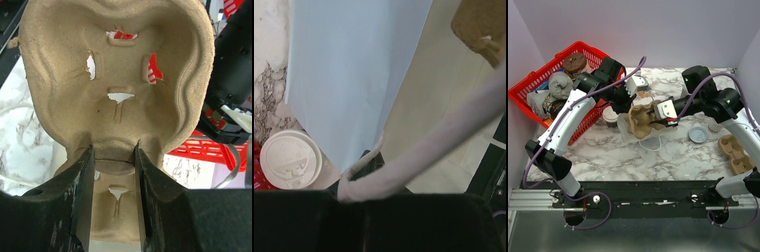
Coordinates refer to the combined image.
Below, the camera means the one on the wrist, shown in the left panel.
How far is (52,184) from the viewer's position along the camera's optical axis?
0.275ft

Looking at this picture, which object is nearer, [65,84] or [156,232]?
[156,232]

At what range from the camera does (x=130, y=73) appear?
16.0 cm

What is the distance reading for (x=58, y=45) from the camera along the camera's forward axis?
124 millimetres

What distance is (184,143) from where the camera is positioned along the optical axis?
530 mm

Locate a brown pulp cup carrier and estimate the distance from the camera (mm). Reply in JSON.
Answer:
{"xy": [117, 79], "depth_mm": 163}

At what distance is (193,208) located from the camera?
36 millimetres

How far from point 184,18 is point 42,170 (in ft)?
1.416

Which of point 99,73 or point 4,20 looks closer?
point 99,73

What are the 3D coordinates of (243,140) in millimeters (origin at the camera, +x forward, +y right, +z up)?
(190, 109, -14)

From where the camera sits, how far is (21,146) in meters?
0.430

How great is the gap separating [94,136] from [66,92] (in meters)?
0.037

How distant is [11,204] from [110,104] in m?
0.130

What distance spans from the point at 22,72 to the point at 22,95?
2.05 inches

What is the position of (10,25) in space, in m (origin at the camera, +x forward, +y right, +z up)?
(0.444, -0.253, 0.220)

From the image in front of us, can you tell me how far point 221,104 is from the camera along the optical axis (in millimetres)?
169

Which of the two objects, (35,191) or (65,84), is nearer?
(35,191)

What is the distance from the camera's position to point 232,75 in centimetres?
17.4
